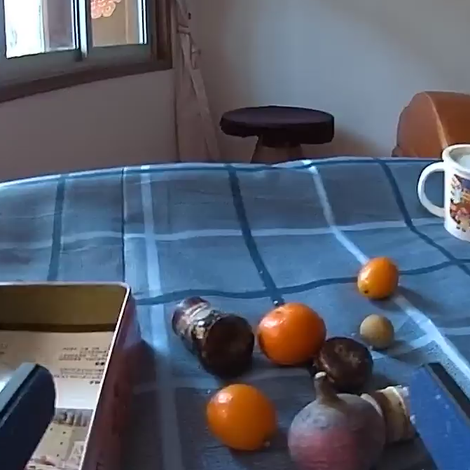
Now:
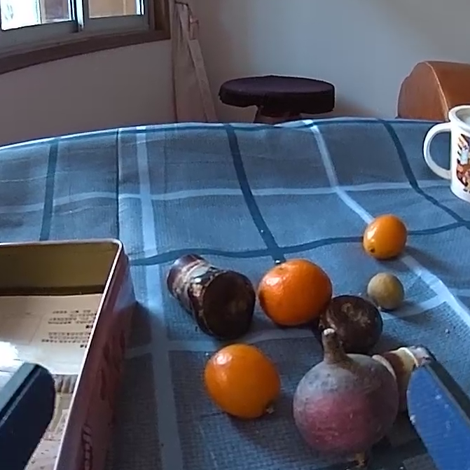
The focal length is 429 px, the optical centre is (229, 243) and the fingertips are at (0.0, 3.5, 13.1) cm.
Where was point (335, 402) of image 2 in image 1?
[325, 438]
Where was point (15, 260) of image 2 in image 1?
[26, 298]
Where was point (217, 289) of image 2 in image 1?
[219, 332]
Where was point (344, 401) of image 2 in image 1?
[334, 437]
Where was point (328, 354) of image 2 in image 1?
[320, 395]
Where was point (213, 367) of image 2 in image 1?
[215, 404]
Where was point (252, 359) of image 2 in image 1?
[251, 397]
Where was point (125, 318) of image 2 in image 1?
[132, 356]
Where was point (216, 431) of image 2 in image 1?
[218, 462]
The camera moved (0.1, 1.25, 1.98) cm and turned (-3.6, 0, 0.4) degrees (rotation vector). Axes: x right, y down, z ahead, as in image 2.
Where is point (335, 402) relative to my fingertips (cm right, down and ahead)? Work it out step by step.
Match in image 1: (325, 438)
Lens distortion: too large to triangulate
Estimated depth ≈ 17.4 cm
Right of the camera ≈ 4.6 cm
Down from the camera ≈ 6.9 cm
Offset = (right, down, depth) − fingertips = (4.6, 6.9, 17.4) − (0.0, 3.5, 13.1) = (4.6, 3.4, 4.3) cm
Would the fingertips close on that exact spot? no
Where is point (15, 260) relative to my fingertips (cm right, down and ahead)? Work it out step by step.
Match in image 1: (26, 298)
Lens distortion: too large to triangulate
Estimated depth ≈ 29.0 cm
Right of the camera ≈ -15.8 cm
Down from the camera ≈ 1.2 cm
Offset = (right, down, depth) − fingertips = (-15.8, 1.2, 29.0) − (0.0, 3.5, 13.1) = (-15.8, -2.3, 15.9) cm
Would the fingertips close on that exact spot? no
